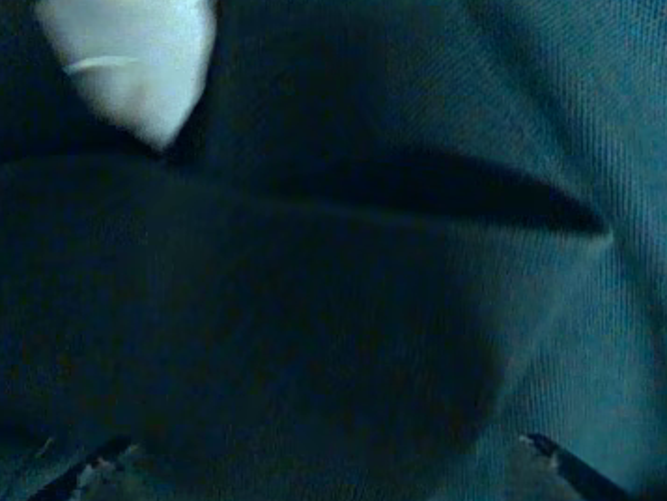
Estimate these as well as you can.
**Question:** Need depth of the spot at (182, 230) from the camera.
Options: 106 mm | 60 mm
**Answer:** 106 mm

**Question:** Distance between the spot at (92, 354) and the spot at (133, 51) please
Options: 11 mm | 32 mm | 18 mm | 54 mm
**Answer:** 54 mm

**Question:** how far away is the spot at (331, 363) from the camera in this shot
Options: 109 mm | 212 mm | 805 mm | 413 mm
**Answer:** 109 mm

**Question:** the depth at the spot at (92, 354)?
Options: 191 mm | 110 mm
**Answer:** 110 mm

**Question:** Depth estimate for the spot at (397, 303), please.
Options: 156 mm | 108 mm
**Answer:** 108 mm

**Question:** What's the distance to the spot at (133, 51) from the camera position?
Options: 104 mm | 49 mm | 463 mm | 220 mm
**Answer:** 104 mm

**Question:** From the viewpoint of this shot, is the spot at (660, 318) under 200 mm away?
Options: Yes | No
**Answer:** Yes

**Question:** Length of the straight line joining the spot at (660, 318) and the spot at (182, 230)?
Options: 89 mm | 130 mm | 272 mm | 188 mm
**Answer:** 89 mm

